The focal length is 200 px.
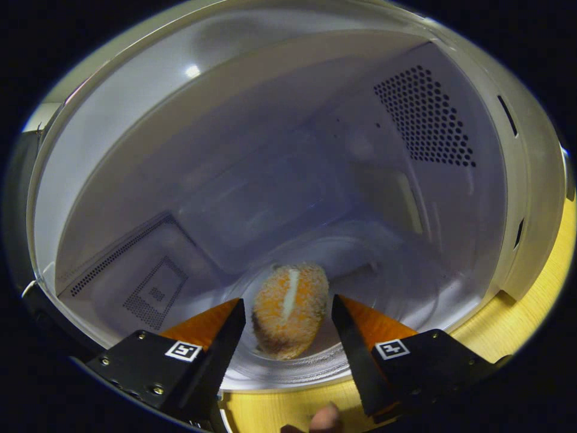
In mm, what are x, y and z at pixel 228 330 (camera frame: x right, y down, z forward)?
(-37, 79, 94)

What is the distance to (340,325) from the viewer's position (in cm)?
10.6

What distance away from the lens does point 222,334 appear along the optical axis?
8.5 centimetres

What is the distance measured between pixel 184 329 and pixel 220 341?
0.075 feet

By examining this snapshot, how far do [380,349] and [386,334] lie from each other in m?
0.019

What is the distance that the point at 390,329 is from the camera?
76mm

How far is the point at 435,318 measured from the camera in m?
0.093

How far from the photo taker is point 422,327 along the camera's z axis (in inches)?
3.75

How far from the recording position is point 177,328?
7.9cm

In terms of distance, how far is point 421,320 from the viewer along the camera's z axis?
0.102 meters

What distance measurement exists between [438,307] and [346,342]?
8.5 centimetres

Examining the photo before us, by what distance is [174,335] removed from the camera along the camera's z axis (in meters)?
0.071

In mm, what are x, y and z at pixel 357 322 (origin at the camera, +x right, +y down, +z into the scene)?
(40, 68, 89)
